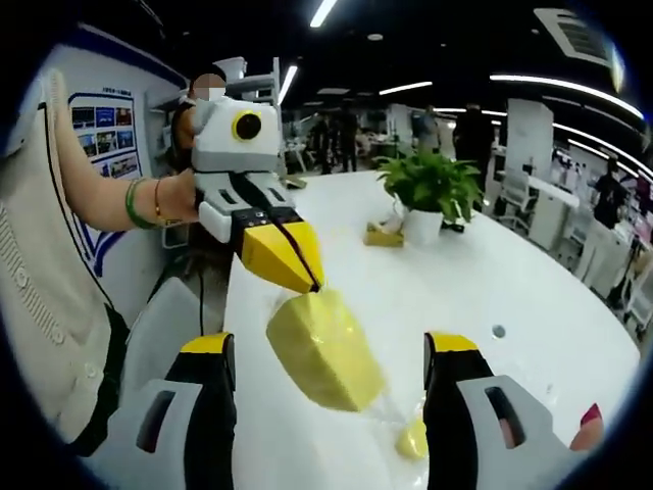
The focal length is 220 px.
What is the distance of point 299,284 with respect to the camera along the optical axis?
114 millimetres

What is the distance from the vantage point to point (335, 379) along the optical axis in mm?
105

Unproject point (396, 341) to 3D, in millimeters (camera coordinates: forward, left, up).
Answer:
(389, -139, -203)

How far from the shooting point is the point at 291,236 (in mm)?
133

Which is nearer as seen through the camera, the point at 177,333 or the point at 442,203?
the point at 177,333

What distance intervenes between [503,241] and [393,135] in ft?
16.000

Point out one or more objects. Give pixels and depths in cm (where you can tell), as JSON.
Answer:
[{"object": "potted plant", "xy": [429, 193], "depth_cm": 55.9}, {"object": "worktop", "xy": [531, 296]}, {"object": "yellow silicone block", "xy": [324, 348], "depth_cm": 11.1}]

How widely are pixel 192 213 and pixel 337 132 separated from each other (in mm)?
5494

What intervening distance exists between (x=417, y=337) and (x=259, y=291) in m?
0.407

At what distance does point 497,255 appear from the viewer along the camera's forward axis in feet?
1.984

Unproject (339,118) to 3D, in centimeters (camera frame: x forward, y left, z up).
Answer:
(490.4, -29.0, 312.6)

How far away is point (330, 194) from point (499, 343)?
112.9cm

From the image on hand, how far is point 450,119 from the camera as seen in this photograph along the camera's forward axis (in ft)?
12.506

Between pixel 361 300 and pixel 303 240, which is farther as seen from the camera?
pixel 361 300

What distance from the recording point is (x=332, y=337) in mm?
116

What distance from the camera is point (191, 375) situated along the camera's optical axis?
0.061 meters

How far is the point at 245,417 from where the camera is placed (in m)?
0.253

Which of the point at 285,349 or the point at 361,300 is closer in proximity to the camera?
the point at 285,349
